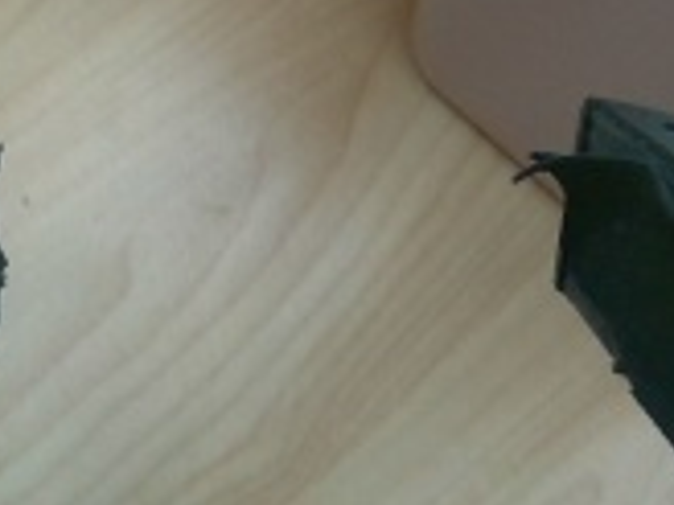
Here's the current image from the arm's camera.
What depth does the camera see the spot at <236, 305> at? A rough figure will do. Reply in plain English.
I'd estimate 0.25 meters.

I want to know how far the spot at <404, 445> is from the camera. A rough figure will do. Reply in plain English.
Roughly 0.24 meters.

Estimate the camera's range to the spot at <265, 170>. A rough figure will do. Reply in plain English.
Roughly 0.26 meters.

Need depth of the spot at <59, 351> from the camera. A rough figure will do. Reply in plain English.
0.24 meters from the camera.

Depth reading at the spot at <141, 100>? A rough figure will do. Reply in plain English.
About 0.27 meters from the camera.

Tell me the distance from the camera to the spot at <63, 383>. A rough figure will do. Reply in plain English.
About 0.23 meters from the camera.

